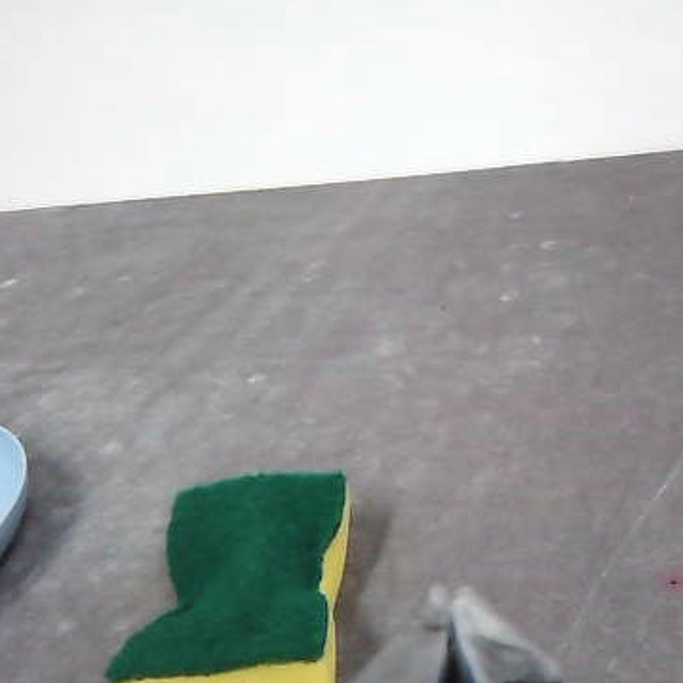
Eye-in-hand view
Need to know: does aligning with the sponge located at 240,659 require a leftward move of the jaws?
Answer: yep
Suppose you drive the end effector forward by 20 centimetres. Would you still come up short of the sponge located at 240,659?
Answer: nope
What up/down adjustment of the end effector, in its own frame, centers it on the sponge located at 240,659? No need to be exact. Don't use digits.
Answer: down seven centimetres
